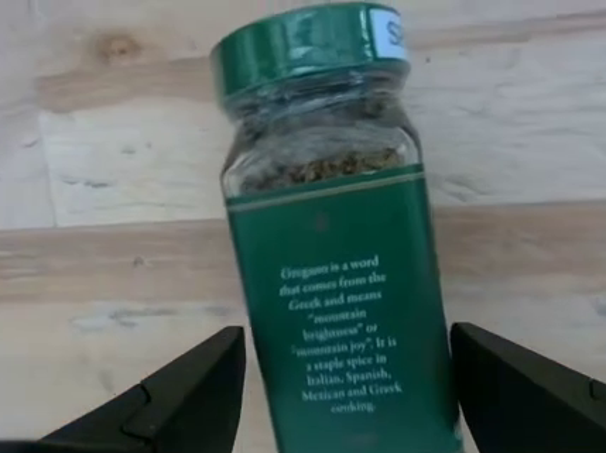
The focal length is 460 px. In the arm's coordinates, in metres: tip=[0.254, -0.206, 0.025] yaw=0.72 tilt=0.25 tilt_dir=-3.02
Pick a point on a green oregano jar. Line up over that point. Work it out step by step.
Green oregano jar: pixel (338, 254)
Where the gripper would land: (342, 338)
Error right in the picture ≈ 0.000 m
Error up in the picture ≈ 0.023 m
Picture right, in the arm's axes = (cos(yaw), sin(yaw)) = (cos(0.72), sin(0.72)) = (0.752, 0.659)
Picture up, in the arm's axes = (-sin(yaw), cos(yaw)) = (-0.659, 0.752)
Move = error right * picture right + error up * picture up = 0.000 * (0.752, 0.659) + 0.023 * (-0.659, 0.752) = (-0.015, 0.017) m
New position = tip + move = (0.254, -0.206) + (-0.015, 0.017) = (0.239, -0.189) m
Length of the move = sqrt((-0.015)^2 + 0.017^2) = 0.023 m
Already lined up (within 0.02 m)? 0.023 >= 0.02, so no
